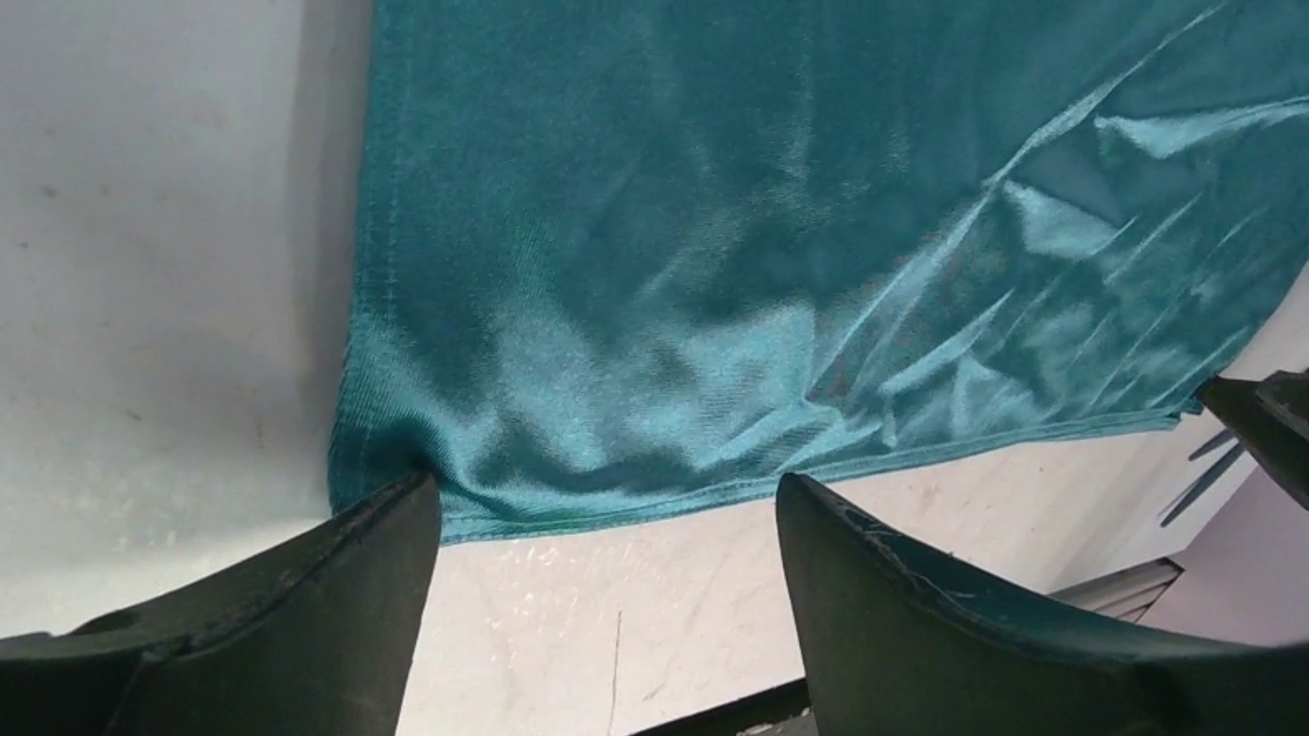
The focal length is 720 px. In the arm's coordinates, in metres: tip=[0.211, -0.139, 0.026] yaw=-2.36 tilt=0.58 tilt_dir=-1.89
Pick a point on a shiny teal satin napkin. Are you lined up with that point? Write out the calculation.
Shiny teal satin napkin: pixel (830, 240)
Spot straight below the gripper: (558, 440)
Gap right in the image ≈ 0.076 m
Gap up in the image ≈ 0.031 m
Image right, in the arm's axes = (cos(yaw), sin(yaw)) = (cos(-2.36), sin(-2.36)) = (-0.710, -0.704)
Image up, in the arm's axes = (-sin(yaw), cos(yaw)) = (0.704, -0.710)
Move = gap right × image right + gap up × image up = 0.076 × (-0.710, -0.704) + 0.031 × (0.704, -0.710) = (-0.032, -0.076) m
New position = tip + move = (0.211, -0.139) + (-0.032, -0.076) = (0.179, -0.215) m
Distance to move = √((-0.032)² + (-0.076)²) = 0.082 m
Lined up (within 0.02 m)? 0.082 ≥ 0.02, so no
